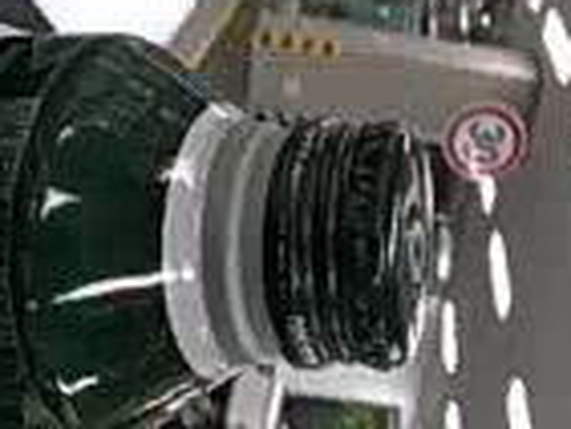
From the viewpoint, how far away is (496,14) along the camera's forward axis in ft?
37.13

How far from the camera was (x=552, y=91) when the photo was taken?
7.73 m

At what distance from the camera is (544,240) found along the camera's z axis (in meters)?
7.21

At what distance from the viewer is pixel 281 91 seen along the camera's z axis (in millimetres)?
8705
